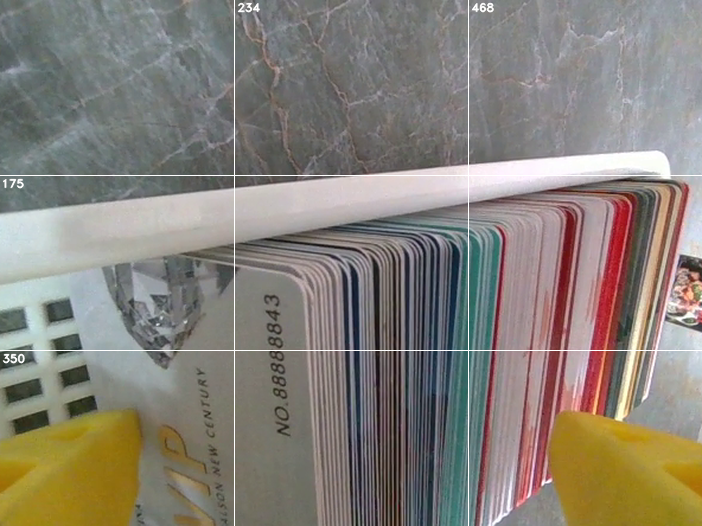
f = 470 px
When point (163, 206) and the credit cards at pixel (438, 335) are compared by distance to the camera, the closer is point (163, 206).
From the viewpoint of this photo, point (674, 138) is 259 mm away.
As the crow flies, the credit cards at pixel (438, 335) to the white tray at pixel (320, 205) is 33 mm.
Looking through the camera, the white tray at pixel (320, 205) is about 76 mm away.
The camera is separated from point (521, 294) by 101 mm.
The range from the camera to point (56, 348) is 93 mm.
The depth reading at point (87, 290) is 86 mm.
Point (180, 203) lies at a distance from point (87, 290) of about 37 mm.
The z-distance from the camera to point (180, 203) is 63 mm.
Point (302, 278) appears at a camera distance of 64 mm.
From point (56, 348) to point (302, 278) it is 63 mm.
